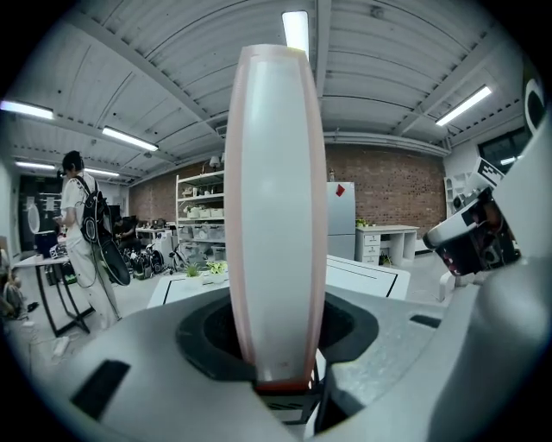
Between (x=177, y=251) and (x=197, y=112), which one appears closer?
(x=197, y=112)

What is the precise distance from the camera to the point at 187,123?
198.2 cm

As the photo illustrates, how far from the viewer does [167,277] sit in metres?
0.427

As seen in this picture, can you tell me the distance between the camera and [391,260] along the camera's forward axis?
7.227 feet

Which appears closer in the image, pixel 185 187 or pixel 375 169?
pixel 375 169

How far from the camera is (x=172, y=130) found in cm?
206.3

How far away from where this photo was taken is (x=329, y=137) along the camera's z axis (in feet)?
7.549

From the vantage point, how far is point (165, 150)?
2.749m

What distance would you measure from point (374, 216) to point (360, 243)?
0.890 m

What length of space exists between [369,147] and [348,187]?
153.2cm

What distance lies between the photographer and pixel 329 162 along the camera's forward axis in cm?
259.6

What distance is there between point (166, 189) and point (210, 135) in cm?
245.8

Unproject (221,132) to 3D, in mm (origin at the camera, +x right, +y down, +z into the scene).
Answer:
(-1098, -1719, 2165)

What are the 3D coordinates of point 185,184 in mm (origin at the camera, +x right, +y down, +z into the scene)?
(-2333, -913, 2879)

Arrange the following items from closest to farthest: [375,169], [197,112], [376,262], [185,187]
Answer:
[197,112] → [376,262] → [375,169] → [185,187]

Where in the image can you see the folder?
(276,217)

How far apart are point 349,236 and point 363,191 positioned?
1228 millimetres

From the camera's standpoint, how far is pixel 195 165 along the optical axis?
321.0cm
